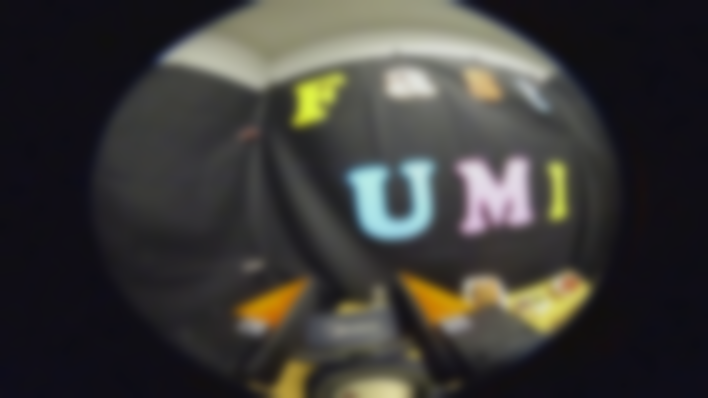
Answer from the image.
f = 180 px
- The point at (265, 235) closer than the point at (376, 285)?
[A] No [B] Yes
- [A]
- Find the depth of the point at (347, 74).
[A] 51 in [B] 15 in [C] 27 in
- [C]
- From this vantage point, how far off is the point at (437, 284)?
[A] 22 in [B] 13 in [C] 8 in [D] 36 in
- [A]
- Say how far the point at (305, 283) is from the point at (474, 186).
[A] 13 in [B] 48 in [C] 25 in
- [C]
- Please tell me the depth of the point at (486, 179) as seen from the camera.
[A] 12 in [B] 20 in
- [B]
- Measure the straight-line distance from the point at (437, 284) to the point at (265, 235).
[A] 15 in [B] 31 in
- [B]
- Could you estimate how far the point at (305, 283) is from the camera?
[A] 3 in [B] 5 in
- [B]
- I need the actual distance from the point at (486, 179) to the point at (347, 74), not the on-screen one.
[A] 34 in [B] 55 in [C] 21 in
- [A]
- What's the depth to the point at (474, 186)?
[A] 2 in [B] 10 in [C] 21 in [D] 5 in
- [C]
